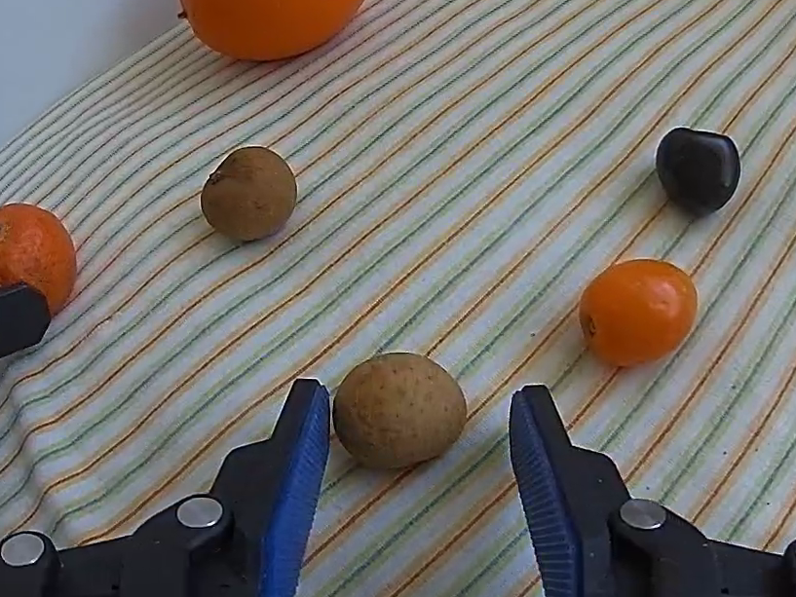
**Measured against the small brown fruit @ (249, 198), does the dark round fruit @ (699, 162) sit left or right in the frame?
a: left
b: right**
b

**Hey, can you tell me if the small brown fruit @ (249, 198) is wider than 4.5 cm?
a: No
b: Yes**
a

